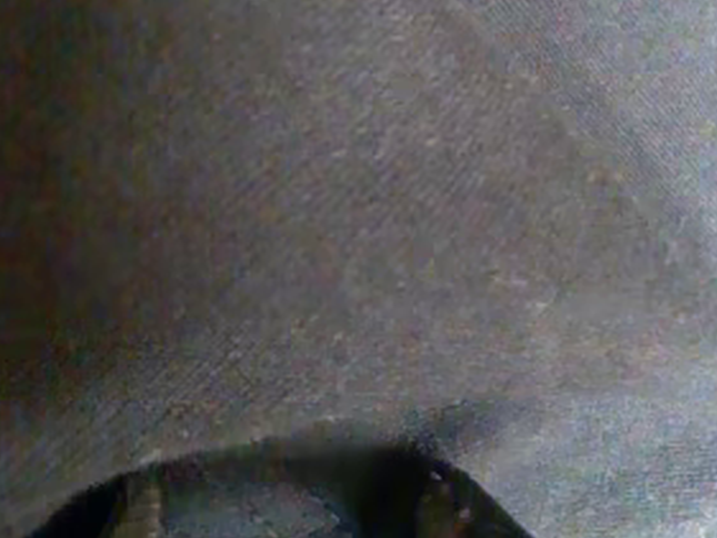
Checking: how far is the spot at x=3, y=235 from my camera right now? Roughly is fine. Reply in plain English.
The camera is 8 cm from the spot at x=3, y=235.
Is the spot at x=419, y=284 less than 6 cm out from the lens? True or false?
false
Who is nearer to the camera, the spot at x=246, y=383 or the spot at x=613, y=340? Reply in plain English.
Looks like the spot at x=246, y=383.
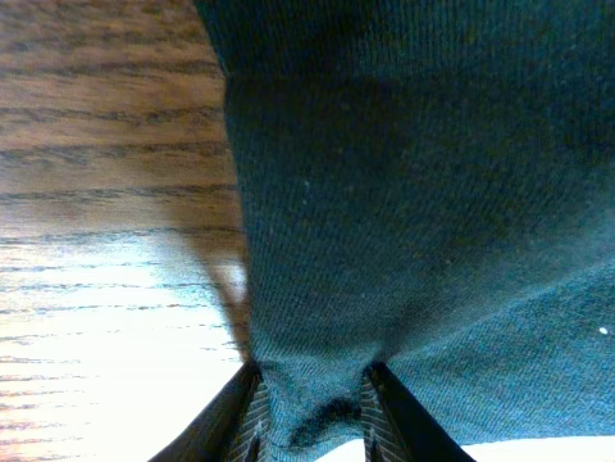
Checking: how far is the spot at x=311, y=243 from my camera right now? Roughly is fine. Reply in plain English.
The camera is 7 cm from the spot at x=311, y=243.
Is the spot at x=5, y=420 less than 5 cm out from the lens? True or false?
false
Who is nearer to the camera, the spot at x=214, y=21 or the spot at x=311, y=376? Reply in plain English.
Looks like the spot at x=214, y=21.
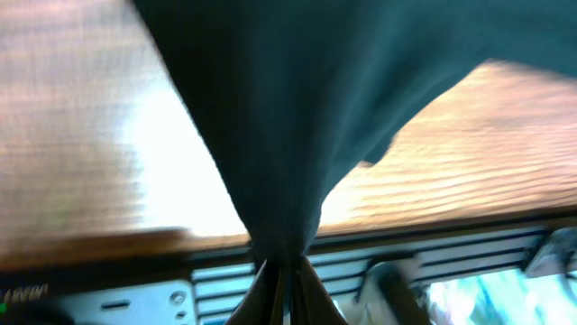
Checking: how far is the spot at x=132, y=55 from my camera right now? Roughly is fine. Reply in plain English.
The camera is 13 cm from the spot at x=132, y=55.
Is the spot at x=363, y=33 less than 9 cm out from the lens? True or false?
false
